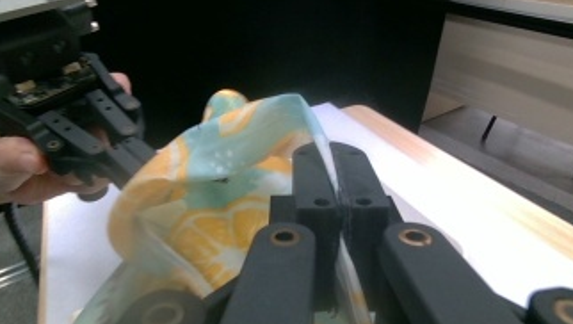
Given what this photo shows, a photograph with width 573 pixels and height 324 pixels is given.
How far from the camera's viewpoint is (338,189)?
88 millimetres

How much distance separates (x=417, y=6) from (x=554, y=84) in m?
0.554

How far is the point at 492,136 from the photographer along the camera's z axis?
1.944 metres

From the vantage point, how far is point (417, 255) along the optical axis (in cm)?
6.5

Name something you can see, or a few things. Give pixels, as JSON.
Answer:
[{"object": "cloth", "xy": [209, 196]}]

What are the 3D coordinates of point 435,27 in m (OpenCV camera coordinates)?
(0.522, -0.472, 1.334)

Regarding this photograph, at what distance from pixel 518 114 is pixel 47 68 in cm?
163.2

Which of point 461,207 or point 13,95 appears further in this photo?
point 461,207

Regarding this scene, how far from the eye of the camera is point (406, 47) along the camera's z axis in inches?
56.03

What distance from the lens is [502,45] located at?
1.435 m

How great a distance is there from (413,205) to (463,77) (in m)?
1.346

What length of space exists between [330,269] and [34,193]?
0.289 meters

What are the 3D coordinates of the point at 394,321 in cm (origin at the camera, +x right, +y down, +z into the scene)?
(1.9, 2.8, 6.9)

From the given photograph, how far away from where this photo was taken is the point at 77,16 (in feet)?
0.716

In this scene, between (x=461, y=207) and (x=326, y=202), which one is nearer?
(x=326, y=202)

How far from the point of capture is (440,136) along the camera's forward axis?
6.499 ft

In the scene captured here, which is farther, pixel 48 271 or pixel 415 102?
pixel 415 102

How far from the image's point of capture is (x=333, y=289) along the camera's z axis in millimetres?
83
